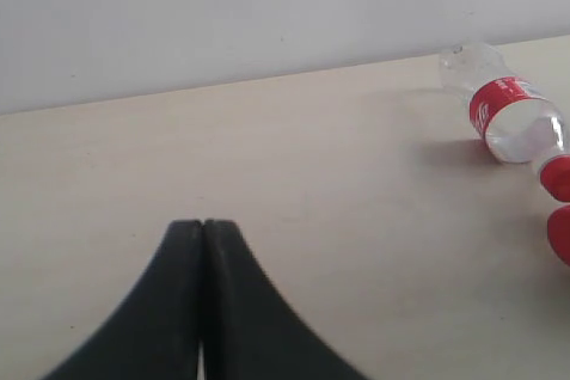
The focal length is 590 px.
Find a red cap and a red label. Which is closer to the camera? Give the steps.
Red cap: at (567, 224), depth ≈ 37.8 cm
Red label: at (508, 91), depth ≈ 50.2 cm
Depths: 37.8 < 50.2
Closer: red cap
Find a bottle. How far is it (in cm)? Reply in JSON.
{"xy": [521, 127], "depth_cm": 47.7}
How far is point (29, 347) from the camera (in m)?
0.371
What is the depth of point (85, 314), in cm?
39.1
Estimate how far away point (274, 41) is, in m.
0.709
